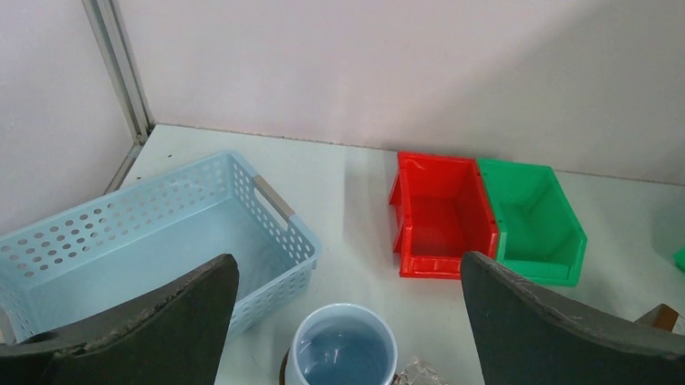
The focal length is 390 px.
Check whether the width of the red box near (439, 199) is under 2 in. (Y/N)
N

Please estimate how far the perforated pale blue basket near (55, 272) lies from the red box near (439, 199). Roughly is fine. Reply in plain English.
roughly 21 in

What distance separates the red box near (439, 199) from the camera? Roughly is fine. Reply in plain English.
25 in from the camera.

